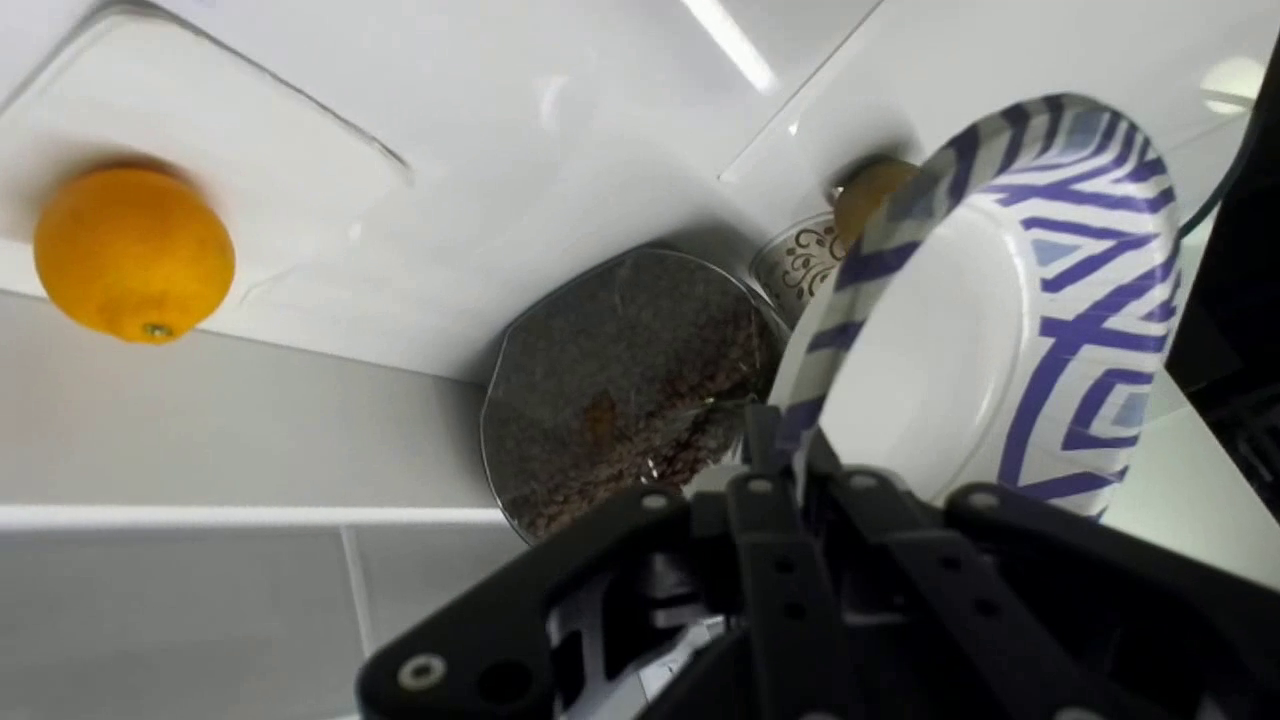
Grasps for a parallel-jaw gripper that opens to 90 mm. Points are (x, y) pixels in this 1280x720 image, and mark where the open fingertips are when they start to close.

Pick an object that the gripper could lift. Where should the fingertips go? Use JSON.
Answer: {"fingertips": [[23, 195], [251, 293]]}

